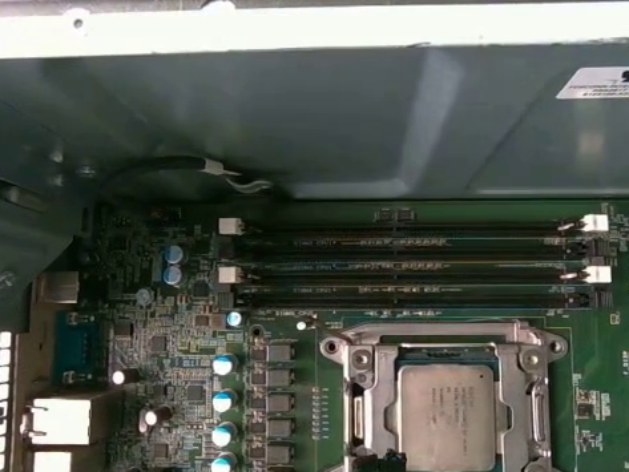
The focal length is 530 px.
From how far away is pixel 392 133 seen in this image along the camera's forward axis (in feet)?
0.52

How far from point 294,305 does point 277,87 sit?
0.12 metres

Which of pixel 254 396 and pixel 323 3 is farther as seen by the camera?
pixel 254 396

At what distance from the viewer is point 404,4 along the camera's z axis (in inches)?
3.28

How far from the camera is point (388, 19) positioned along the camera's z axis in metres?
0.08

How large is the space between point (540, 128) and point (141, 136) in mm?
118

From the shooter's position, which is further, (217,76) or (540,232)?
(540,232)

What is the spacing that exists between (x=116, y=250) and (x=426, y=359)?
0.468 feet

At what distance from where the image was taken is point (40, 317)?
0.21 m

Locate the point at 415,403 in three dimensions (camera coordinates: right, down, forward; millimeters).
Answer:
(41, 67, 208)

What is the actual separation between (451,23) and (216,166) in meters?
0.13

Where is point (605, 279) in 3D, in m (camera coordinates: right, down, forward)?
(0.113, 0.017, 0.199)

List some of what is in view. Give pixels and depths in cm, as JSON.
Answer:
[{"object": "cpu cover", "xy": [446, 342], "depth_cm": 21.7}]

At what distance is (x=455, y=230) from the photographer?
0.735ft

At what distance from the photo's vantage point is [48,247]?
0.18 m

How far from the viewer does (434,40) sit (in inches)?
3.24

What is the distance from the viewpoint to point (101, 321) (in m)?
0.23

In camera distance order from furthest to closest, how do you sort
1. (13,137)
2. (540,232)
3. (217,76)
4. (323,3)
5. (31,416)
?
(540,232) > (31,416) > (13,137) > (217,76) > (323,3)
